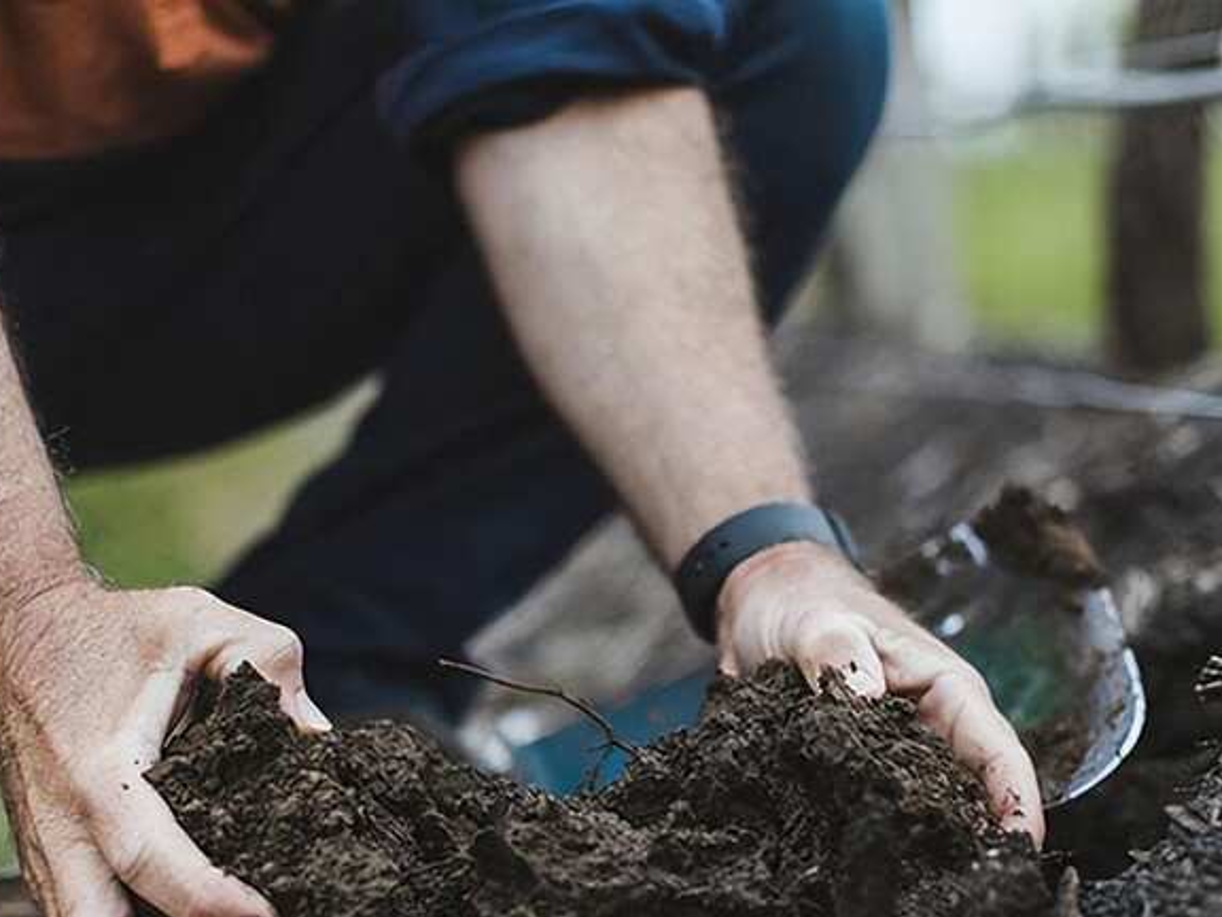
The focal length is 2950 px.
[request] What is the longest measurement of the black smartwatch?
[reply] 2.6 in
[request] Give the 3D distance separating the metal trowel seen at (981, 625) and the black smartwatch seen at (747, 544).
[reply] 6.3 in
